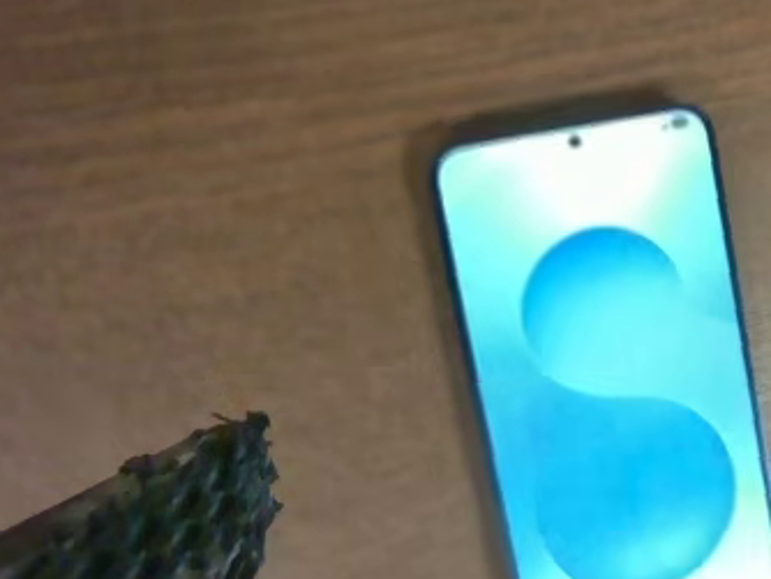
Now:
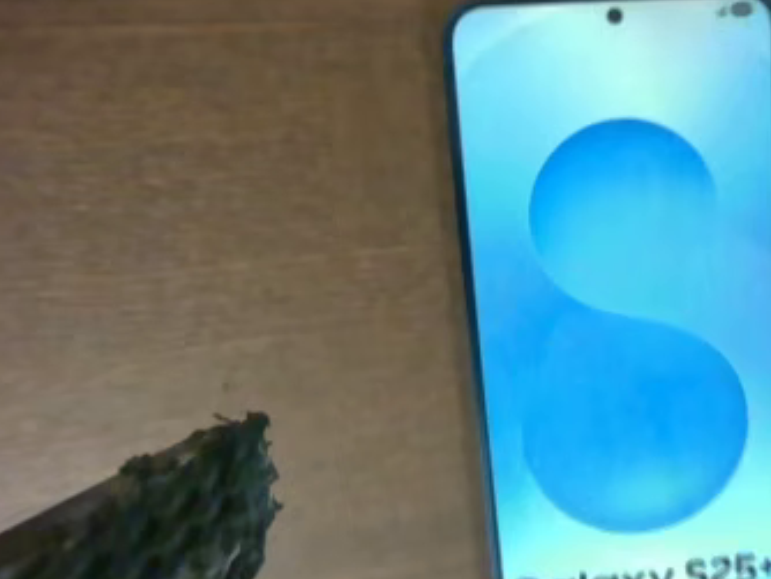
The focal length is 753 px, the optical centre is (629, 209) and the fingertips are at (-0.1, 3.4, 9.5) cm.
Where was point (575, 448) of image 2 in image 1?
[587, 525]
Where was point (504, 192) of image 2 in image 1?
[498, 305]
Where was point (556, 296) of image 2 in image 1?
[555, 390]
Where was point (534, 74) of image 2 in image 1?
[513, 200]
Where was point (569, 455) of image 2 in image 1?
[582, 532]
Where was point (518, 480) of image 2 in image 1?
[539, 564]
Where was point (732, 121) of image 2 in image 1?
[685, 217]
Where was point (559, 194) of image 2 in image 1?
[547, 300]
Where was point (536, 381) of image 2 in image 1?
[547, 472]
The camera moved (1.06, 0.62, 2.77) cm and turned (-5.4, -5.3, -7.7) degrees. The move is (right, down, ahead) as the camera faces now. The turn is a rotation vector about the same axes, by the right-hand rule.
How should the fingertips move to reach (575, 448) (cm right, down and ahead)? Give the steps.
In image 1: (587, 525)
Lens distortion: small
Without the rotation = (587, 525) rotated by (5.4, 5.3, 7.7) degrees = (621, 440)
Shift in x = 621 - 575 = 46 px
Pixels from centre = 621 - 629 = -8 px
Depth = (focal length · move right - pixels from centre · move ahead) / shift = (753 · 1.06 - (-8) · 2.77) / 46 = (798.18 - (-22.16)) / 46 = 820.34 / 46 = 17.8 cm
Right of the camera = (x - centre x) · depth / focal length = (575 - 629) · 17.8 / 753 = -1.3 cm
Down from the camera = (y - centre y) · depth / focal length = (448 - 209) · 17.8 / 753 = 5.6 cm
From the fingertips = (right, down, depth) - fingertips = (-1.3, 5.6, 17.8) - (-0.1, 3.4, 9.5) = (-1.2, 2.2, 8.3) cm
Between the fingers? no
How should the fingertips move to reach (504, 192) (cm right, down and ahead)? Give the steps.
In image 1: (498, 305)
Lens distortion: small
Without the rotation = (498, 305) rotated by (5.4, 5.3, 7.7) degrees = (563, 220)
Shift in x = 563 - 504 = 59 px
Pixels from centre = 563 - 629 = -66 px
Depth = (focal length · move right - pixels from centre · move ahead) / shift = (753 · 1.06 - (-66) · 2.77) / 59 = (798.18 - (-182.82)) / 59 = 981 / 59 = 16.6 cm
Right of the camera = (x - centre x) · depth / focal length = (504 - 629) · 16.6 / 753 = -2.8 cm
Down from the camera = (y - centre y) · depth / focal length = (192 - 209) · 16.6 / 753 = -0.4 cm
From the fingertips = (right, down, depth) - fingertips = (-2.8, -0.4, 16.6) - (-0.1, 3.4, 9.5) = (-2.7, -3.8, 7.1) cm
Between the fingers? no
